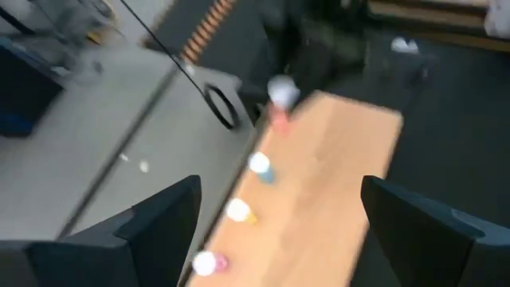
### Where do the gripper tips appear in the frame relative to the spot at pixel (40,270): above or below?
Above.

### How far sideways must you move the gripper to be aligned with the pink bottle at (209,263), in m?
Left 0.07 m.

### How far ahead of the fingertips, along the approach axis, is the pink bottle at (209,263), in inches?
About 6 in.

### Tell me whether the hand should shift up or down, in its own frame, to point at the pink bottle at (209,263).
Down.

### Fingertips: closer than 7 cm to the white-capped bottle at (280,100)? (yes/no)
No.

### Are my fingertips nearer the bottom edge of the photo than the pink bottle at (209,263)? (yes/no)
No.

